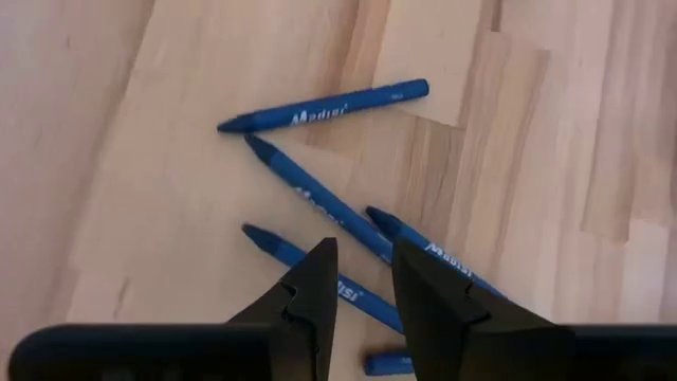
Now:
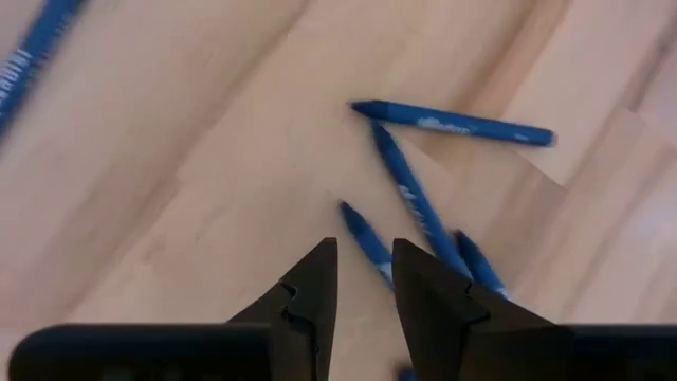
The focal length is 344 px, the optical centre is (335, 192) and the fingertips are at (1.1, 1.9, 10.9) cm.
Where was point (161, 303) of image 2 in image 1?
out of view
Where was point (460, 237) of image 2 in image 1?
[372, 212]
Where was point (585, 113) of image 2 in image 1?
[452, 48]
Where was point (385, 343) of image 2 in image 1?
[344, 330]
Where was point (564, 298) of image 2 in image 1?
[490, 244]
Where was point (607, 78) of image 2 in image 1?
[462, 7]
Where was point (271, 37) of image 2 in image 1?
[114, 92]
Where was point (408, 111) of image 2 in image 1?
[278, 113]
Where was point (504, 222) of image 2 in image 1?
[411, 181]
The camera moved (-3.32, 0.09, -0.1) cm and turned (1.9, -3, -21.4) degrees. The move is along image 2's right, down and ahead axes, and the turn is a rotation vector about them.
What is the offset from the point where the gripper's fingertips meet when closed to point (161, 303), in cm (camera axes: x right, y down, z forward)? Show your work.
Match in image 1: out of view, so can't triangulate
Estimated depth ≈ 12.1 cm
Right of the camera = (x - centre x) · depth / focal length = (161 - 335) · 12.1 / 344 = -6.1 cm
Down from the camera = (y - centre y) · depth / focal length = (303 - 192) · 12.1 / 344 = 3.9 cm
Offset = (right, down, depth) - fingertips = (-6.1, 3.9, 12.1) - (1.1, 1.9, 10.9) = (-7.2, 2.0, 1.2) cm
Would the fingertips close on that exact spot? no
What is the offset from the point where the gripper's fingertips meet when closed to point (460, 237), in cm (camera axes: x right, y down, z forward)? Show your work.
Match in image 1: (372, 212)
Lens distortion: small
Corrected for the turn = (372, 212) rotated by (-1.9, 3, 21.4) degrees = (378, 239)
Shift in x = 378 - 460 = -82 px
Pixels from centre = 378 - 335 = 43 px
Depth = (focal length · move right - pixels from centre · move ahead) / shift = (344 · (-3.32) - 43 · (-0.1)) / (-82) = (-1142.08 - (-4.3)) / (-82) = -1137.78 / (-82) = 13.9 cm
Right of the camera = (x - centre x) · depth / focal length = (460 - 335) · 13.9 / 344 = 5.1 cm
Down from the camera = (y - centre y) · depth / focal length = (237 - 192) · 13.9 / 344 = 1.8 cm
Offset = (right, down, depth) - fingertips = (5.1, 1.8, 13.9) - (1.1, 1.9, 10.9) = (4.0, -0.1, 3.0) cm
Would the fingertips close on that exact spot? no
